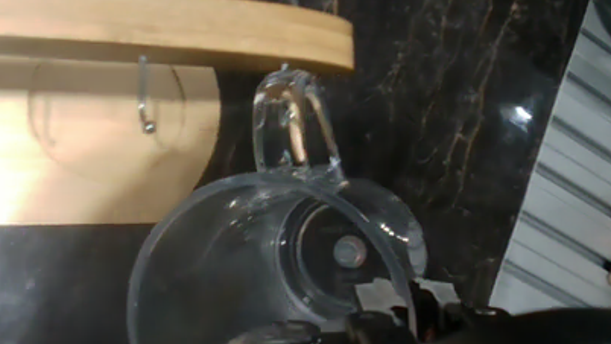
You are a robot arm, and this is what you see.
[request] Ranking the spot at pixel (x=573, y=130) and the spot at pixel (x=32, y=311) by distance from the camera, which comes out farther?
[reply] The spot at pixel (x=573, y=130)
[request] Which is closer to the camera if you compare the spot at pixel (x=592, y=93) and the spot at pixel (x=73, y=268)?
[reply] The spot at pixel (x=73, y=268)
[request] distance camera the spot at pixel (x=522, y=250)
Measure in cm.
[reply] 58.2 cm
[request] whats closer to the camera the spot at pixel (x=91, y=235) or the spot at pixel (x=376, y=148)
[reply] The spot at pixel (x=91, y=235)
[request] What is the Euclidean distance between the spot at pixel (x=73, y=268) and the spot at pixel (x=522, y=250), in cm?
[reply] 35.8 cm
